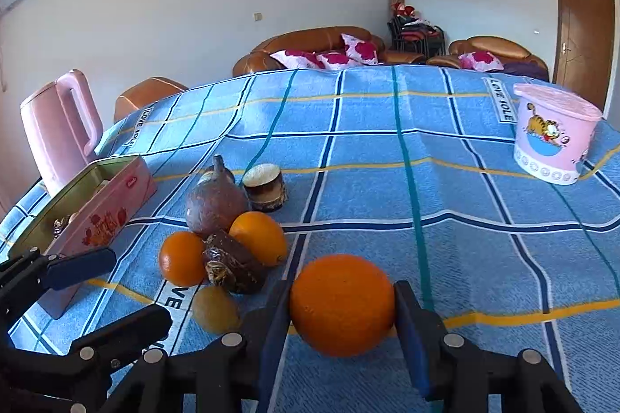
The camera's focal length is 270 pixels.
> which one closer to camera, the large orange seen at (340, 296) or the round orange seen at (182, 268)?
That would be the large orange.
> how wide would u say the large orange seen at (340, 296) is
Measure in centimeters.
It measures about 4 centimeters.
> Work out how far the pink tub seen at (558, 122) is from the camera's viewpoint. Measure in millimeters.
The pink tub seen at (558, 122) sits about 177 millimeters away.
